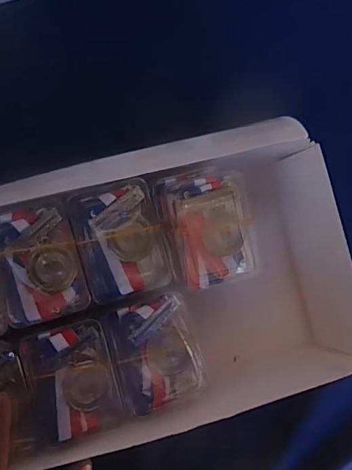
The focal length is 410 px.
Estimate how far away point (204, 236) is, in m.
0.29
